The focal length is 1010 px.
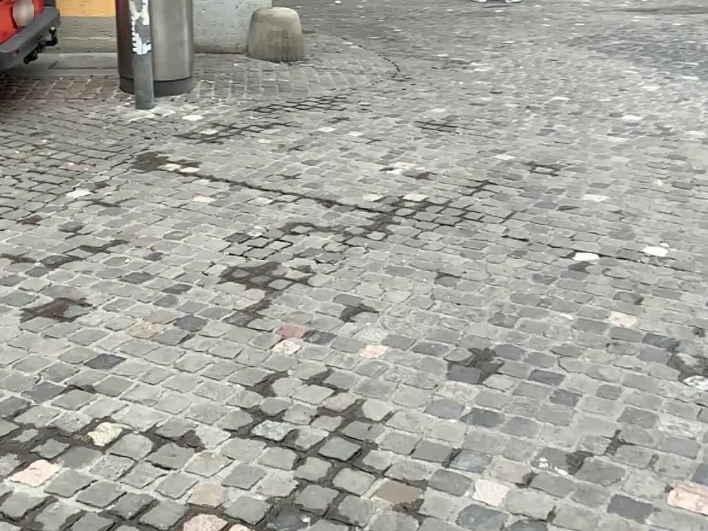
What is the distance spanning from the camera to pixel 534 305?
11.4 feet

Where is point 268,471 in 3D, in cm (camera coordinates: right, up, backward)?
(-21, -51, -256)

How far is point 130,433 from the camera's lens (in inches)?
108

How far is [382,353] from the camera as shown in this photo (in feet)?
10.4

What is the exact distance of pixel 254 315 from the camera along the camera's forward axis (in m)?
3.44

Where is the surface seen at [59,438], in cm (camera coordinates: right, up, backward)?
(-78, -45, -272)

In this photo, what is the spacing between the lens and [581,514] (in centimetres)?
237

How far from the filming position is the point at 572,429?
8.93ft

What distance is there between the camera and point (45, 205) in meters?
4.58

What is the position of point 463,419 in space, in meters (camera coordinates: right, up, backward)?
(0.30, -0.42, -2.78)

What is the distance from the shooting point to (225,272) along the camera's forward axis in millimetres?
3802

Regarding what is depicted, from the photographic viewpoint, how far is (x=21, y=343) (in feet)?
10.7
